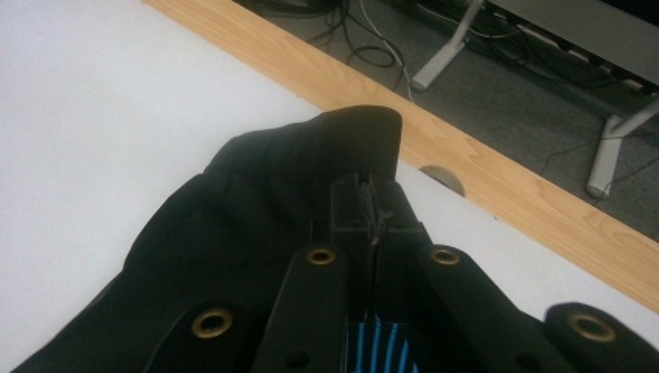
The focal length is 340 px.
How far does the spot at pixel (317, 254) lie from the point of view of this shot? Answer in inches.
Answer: 2.9 in
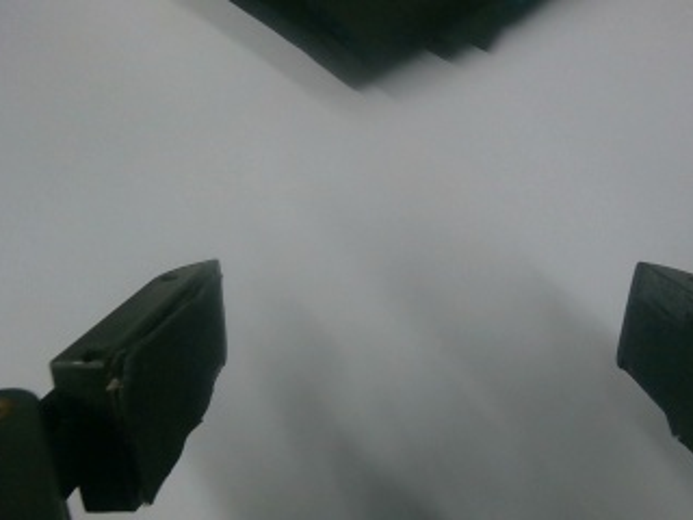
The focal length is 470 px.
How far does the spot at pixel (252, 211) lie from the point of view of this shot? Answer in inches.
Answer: 6.8 in
